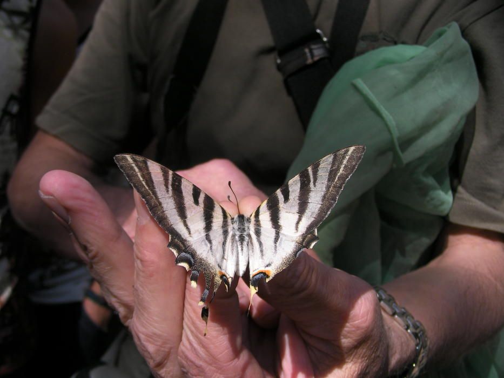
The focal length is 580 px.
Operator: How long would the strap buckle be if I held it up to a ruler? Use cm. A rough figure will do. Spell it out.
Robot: Four centimetres.
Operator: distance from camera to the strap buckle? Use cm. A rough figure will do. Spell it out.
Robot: Forty-six centimetres.
